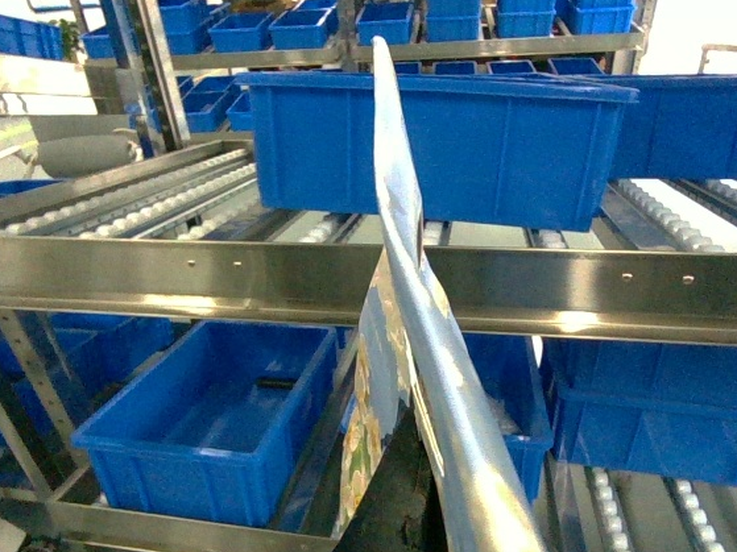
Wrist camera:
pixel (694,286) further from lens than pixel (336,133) nope
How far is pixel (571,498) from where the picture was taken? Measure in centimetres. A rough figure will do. 94
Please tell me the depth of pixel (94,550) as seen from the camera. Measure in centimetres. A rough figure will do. 126
